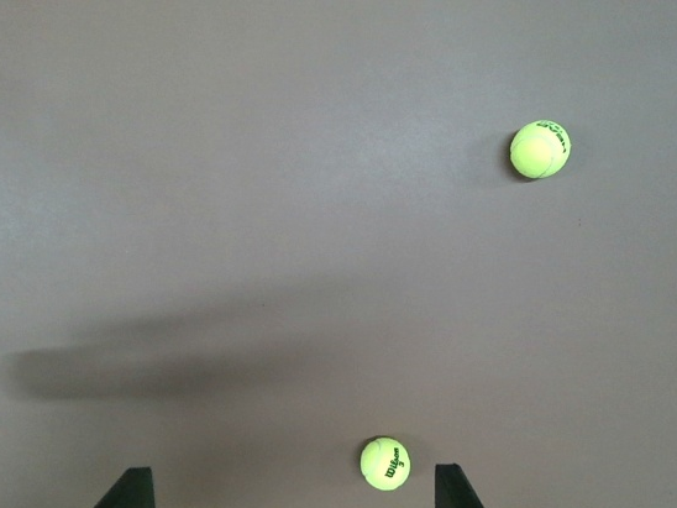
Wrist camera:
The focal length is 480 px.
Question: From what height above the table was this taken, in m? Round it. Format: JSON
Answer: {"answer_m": 0.64}

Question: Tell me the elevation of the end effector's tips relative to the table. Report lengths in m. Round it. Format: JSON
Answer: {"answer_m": 0.49}

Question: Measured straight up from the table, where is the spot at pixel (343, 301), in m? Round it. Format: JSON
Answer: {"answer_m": 0.00}

